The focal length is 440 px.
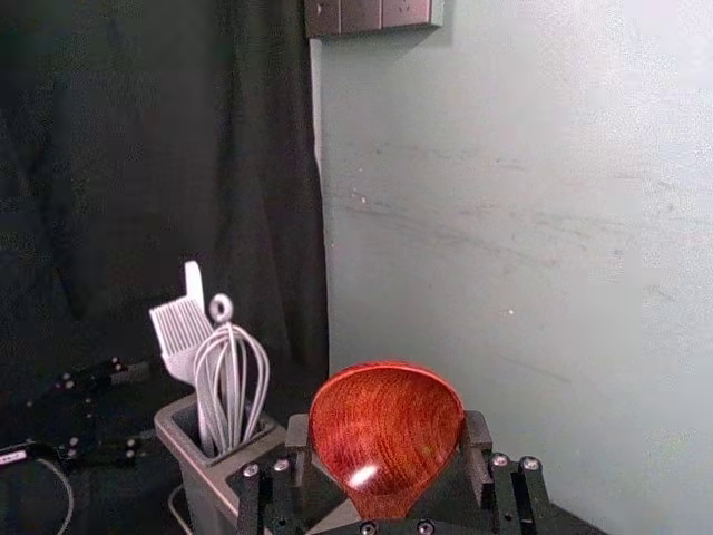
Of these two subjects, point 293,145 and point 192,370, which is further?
point 293,145

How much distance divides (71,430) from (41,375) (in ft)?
1.207

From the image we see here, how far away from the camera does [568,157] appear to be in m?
0.605

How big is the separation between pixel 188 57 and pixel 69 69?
177 mm

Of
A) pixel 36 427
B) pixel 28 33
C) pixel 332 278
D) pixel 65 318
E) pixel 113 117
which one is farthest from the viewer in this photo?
pixel 332 278

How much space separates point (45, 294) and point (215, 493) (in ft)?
2.045

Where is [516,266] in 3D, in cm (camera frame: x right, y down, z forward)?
(25.6, -0.3, 69.9)

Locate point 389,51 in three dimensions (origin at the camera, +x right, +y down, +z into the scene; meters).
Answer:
(0.057, -0.365, 0.735)

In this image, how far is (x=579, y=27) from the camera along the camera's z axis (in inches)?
21.75

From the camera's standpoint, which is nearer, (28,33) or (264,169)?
(28,33)

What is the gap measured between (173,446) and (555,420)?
65.2 cm

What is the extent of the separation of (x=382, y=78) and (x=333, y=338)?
1.885 ft

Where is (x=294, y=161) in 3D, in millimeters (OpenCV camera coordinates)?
(-121, -214, 872)

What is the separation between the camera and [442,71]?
686 mm

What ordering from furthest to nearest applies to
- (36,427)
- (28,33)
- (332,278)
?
(332,278)
(28,33)
(36,427)

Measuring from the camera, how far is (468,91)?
0.669 m

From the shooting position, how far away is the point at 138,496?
0.431m

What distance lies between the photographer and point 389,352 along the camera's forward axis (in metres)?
0.934

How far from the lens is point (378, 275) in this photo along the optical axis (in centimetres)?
89.3

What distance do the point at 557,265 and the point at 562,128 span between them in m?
0.198

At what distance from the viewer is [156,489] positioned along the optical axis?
0.439 metres

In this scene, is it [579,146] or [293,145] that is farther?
[293,145]

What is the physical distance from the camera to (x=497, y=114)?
2.133 ft
